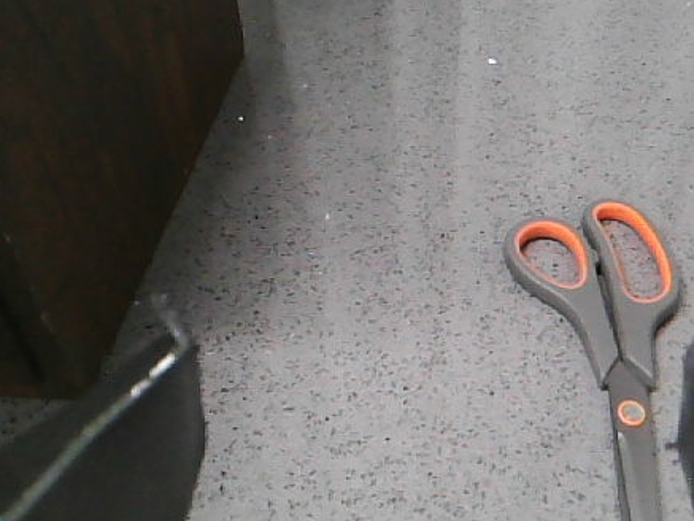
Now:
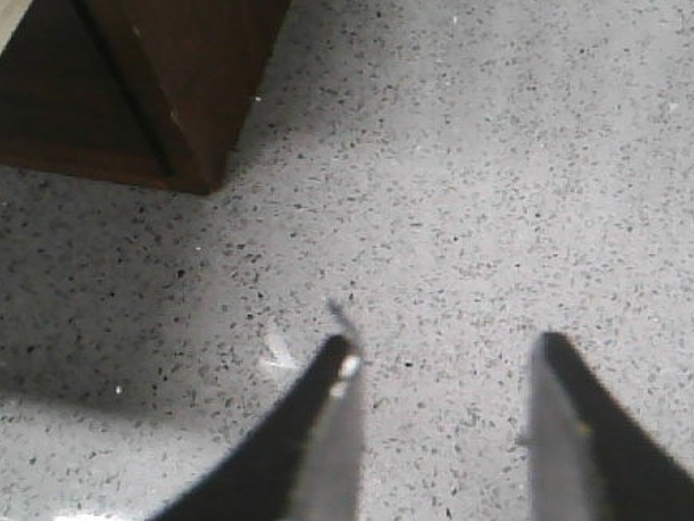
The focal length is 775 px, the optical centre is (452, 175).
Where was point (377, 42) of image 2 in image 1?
[254, 241]
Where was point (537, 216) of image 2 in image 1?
[405, 389]
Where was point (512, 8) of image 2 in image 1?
[379, 204]
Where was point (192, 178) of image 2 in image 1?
[64, 383]
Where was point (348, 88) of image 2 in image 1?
[225, 285]
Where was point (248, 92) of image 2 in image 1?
[127, 297]
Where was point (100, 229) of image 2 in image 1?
out of view
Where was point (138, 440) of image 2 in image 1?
out of view
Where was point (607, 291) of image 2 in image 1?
[473, 455]
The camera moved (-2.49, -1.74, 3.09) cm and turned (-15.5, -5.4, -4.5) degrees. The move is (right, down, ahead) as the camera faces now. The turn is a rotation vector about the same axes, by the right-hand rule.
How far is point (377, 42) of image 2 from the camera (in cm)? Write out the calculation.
Same point in image 1: (254, 241)
Lens distortion: small
Corrected for the turn = (254, 241) rotated by (15.5, 5.4, 4.5) degrees = (332, 17)
Parallax in x = 332 - 377 = -45 px
Pixels from centre = 332 - 452 = -120 px
Depth = (focal length * move right - pixels from centre * move ahead) / parallax = (775 * (-2.49) - (-120) * 3.09) / (-45) = (-1929.75 - (-370.8)) / (-45) = -1558.95 / (-45) = 34.6 cm
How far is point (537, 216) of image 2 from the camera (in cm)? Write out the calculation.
Same point in image 1: (405, 389)
Lens distortion: small
Corrected for the turn = (405, 389) rotated by (15.5, 5.4, 4.5) degrees = (471, 173)
Parallax in x = 471 - 537 = -66 px
Pixels from centre = 471 - 452 = 19 px
Depth = (focal length * move right - pixels from centre * move ahead) / parallax = (775 * (-2.49) - 19 * 3.09) / (-66) = (-1929.75 - 58.71) / (-66) = -1988.46 / (-66) = 30.1 cm
